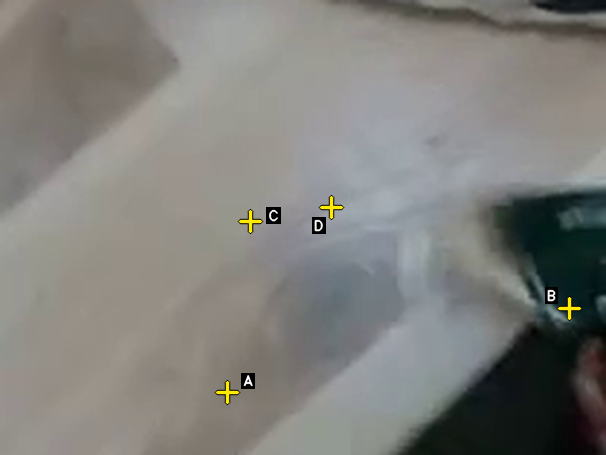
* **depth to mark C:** 9.8 cm
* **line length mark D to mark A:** 2.1 cm
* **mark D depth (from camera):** 9.5 cm
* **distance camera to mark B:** 8.7 cm
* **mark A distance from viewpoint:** 9.7 cm
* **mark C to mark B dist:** 3.3 cm
